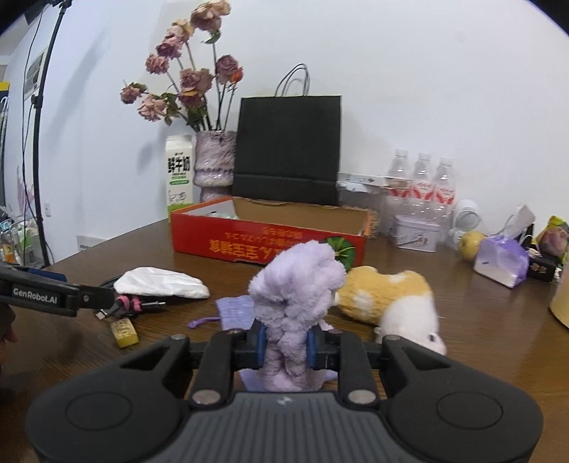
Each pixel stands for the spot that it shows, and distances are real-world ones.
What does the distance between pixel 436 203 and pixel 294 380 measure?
62.5 centimetres

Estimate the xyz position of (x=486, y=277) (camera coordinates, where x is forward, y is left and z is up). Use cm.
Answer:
(41.2, -39.7, -4.1)

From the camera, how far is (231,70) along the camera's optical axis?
48.2 cm

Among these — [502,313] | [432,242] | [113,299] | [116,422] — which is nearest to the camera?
[116,422]

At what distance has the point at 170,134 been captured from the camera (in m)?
0.763

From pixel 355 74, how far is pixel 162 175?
697mm

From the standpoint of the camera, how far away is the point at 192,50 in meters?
0.645

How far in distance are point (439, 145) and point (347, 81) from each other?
0.300 metres

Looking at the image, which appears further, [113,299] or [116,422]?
[113,299]

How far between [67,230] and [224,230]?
130.0 cm

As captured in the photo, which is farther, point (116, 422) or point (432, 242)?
point (432, 242)

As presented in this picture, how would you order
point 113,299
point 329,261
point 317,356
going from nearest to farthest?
point 317,356 → point 329,261 → point 113,299

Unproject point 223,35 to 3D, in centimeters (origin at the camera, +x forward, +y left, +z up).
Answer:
(60.6, 20.0, 70.7)

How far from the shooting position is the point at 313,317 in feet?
0.368

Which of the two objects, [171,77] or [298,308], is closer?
[298,308]

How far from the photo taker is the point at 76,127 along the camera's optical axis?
2.825ft

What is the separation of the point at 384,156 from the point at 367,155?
0.152 feet

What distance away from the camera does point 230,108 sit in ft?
2.250

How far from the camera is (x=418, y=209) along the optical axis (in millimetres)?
601

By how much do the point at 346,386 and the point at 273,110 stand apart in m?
0.632

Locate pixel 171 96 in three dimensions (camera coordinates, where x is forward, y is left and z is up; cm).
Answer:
(58.6, 31.6, 44.3)

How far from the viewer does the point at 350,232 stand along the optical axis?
0.574 metres

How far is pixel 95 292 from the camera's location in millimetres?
180
